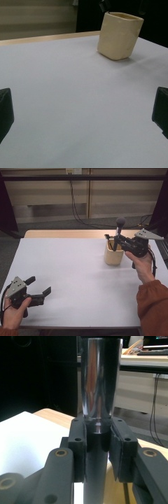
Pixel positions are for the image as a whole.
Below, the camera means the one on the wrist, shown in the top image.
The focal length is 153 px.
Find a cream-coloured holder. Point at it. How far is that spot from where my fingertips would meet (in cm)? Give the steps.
Where the fingertips would meet: pixel (80, 94), depth ≈ 11.4 cm
Cream-coloured holder: pixel (119, 34), depth ≈ 37.1 cm
Ahead = object depth - fingertip depth = 37.1 - 11.4 = 25.7 cm
Right of the fingertips ≈ 11.6 cm
Down from the fingertips ≈ -12.9 cm
Straight-line distance = √(ahead² + right² + down²) = √(25.7² + 11.6² + (-12.9)²) = 31.0 cm
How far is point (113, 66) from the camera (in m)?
0.385
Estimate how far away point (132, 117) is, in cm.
24.6
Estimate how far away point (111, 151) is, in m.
0.191
